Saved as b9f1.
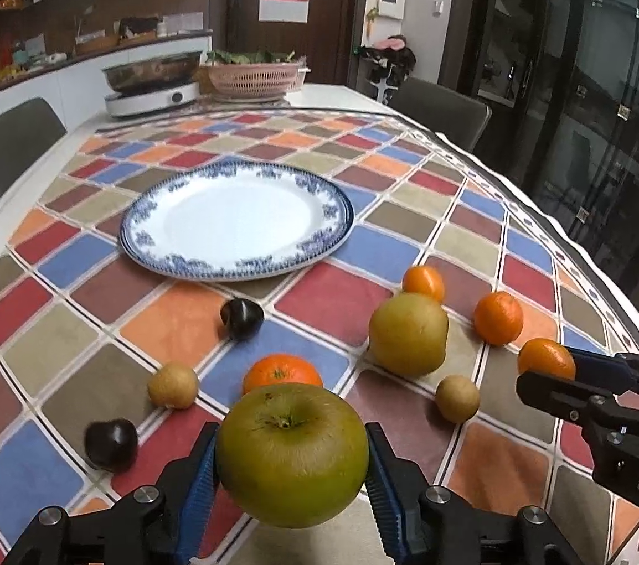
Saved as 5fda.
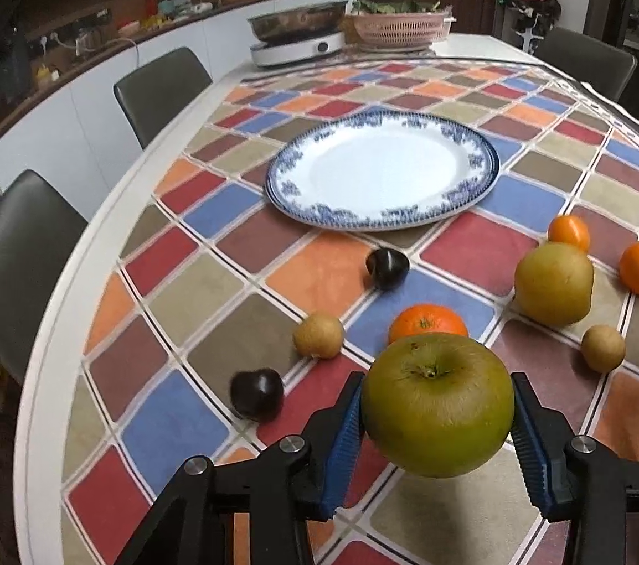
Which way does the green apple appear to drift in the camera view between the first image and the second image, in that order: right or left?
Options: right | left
right
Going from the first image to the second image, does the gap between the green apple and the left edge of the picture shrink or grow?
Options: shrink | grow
grow
